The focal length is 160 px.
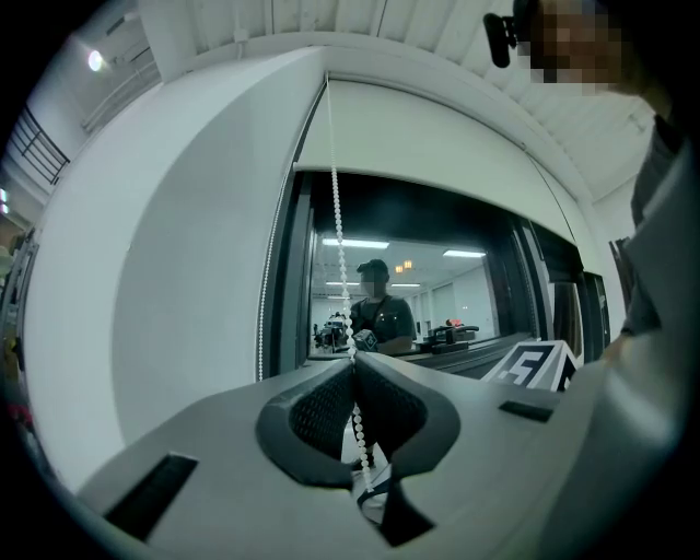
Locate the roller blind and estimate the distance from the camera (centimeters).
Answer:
[439,141], 45.4 centimeters

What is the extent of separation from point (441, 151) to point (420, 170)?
184mm

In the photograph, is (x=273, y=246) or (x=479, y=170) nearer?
(x=273, y=246)

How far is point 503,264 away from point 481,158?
1.496 feet

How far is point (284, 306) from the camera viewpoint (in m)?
0.321

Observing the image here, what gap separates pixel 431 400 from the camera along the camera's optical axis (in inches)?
1.97

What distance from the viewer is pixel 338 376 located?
0.085m

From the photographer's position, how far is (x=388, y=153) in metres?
0.388

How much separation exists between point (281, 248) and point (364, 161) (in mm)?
301

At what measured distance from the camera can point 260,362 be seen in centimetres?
25.4

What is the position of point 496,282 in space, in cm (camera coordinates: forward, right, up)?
(58.2, 63.4, -1.7)

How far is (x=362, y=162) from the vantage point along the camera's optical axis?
14.35 inches

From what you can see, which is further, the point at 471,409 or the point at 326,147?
the point at 326,147

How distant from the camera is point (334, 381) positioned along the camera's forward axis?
8.0 centimetres

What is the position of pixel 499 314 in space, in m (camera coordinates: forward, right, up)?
(0.550, 0.630, -0.151)

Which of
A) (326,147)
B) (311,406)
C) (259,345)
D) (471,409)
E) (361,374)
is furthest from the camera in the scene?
(326,147)

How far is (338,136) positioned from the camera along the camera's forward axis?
1.289 feet

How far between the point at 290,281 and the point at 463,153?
0.733 m
